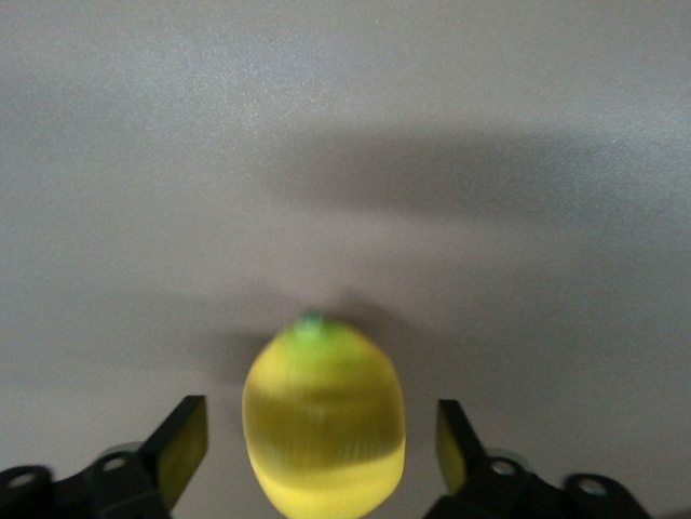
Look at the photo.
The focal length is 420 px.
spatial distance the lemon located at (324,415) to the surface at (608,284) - 13.3 cm
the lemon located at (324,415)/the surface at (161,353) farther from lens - The surface at (161,353)
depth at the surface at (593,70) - 15.4 cm
